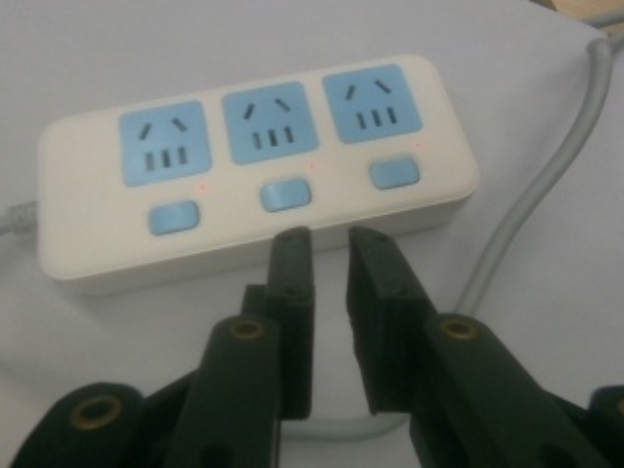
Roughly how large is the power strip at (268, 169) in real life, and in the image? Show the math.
True span ≈ 16.5 cm
Edge pixels: (40, 214), (463, 132)
Span in the image = √((463 - 40)² + (214 - 132)²) = 431 px
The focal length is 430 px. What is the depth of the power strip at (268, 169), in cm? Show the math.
Depth = focal length · true span / span in the image = 430 · 16.5 / 431 = 16.5 cm
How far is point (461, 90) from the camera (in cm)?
21.1
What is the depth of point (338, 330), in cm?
17.0
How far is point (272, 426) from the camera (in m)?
0.052
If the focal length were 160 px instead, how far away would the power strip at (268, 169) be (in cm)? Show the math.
Depth = focal length · true span / span in the image = 160 · 16.5 / 431 = 6.1 cm
